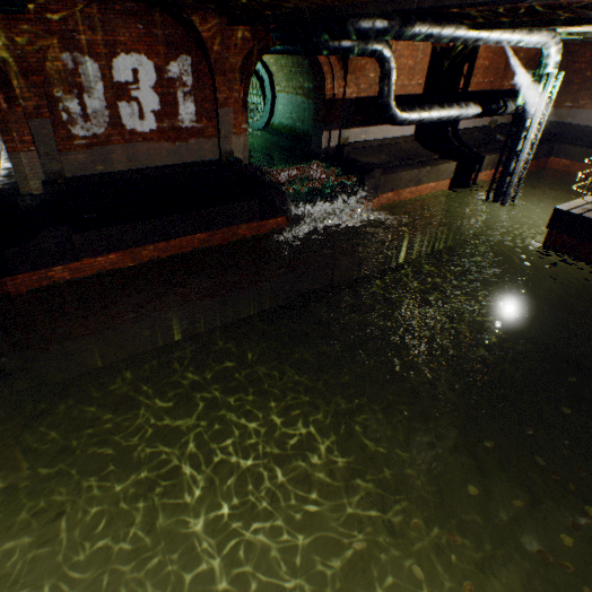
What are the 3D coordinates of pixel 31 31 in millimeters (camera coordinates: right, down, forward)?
(-5605, -5605, 6863)

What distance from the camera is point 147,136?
9.92 meters

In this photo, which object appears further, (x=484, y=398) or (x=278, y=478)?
(x=484, y=398)

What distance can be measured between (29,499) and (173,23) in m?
12.3

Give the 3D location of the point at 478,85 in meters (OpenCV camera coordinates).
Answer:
(8.48, -9.89, 16.88)

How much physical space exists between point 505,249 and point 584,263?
9213mm

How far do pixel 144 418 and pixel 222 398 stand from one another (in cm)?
221

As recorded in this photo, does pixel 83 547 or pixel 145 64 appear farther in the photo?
pixel 145 64

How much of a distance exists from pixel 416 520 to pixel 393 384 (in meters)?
7.50

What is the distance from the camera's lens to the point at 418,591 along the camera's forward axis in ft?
24.7

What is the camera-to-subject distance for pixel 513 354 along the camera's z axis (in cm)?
1279

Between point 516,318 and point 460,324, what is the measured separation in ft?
5.81

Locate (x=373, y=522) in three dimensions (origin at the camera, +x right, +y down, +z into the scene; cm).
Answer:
(169, 503, 865)

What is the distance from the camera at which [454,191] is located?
15634mm

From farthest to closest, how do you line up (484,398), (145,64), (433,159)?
1. (433,159)
2. (484,398)
3. (145,64)

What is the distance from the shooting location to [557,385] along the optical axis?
11.8 metres

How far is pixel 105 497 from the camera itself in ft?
28.2

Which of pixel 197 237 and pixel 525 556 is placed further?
pixel 197 237

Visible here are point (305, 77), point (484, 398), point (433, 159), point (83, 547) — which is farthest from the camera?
point (433, 159)

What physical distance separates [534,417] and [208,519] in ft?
30.7

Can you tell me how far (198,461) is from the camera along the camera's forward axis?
9.53 meters

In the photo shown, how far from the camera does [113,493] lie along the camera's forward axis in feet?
28.4

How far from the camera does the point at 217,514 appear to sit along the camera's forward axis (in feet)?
28.1
